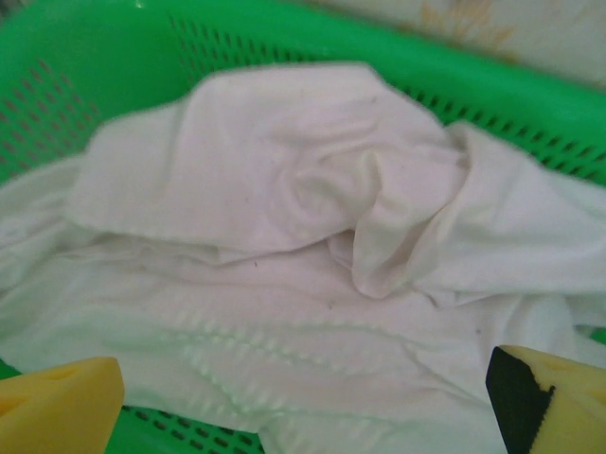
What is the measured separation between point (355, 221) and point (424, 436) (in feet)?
0.343

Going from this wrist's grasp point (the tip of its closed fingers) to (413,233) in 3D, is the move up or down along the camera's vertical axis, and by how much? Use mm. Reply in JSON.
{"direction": "up", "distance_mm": 32}

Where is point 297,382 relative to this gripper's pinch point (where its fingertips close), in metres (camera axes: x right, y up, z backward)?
(-0.001, -0.040, -0.086)

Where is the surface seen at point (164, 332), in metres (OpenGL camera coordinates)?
(-0.069, -0.054, -0.191)

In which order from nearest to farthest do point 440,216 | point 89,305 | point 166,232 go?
point 440,216 → point 166,232 → point 89,305

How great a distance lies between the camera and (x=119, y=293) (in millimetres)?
201

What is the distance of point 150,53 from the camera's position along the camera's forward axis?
9.43 inches

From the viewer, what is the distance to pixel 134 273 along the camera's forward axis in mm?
205

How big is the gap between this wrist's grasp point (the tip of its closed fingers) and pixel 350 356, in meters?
0.090

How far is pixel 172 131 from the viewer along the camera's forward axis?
0.642 feet

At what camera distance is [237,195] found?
18.7cm

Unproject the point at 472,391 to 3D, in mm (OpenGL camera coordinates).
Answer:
(83, -78, -175)

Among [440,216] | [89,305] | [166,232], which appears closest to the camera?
[440,216]

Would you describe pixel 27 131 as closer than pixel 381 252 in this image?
No

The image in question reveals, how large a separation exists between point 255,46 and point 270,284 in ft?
0.410

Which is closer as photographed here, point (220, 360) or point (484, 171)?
point (484, 171)

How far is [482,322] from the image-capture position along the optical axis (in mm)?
191

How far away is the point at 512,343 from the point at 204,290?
0.158m

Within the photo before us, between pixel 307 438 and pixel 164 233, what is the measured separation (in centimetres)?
12.0

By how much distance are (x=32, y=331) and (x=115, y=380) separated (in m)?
0.153

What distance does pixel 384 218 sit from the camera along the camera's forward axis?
15.7cm

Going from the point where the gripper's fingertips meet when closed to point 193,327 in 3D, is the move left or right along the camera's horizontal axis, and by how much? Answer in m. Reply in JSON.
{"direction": "left", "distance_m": 0.054}

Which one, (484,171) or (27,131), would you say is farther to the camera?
(27,131)

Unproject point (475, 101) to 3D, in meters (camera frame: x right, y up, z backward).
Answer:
(0.085, 0.060, -0.176)

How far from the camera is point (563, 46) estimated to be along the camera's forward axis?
0.516ft

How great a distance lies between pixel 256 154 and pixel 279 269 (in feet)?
0.201

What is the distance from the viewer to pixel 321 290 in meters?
0.188
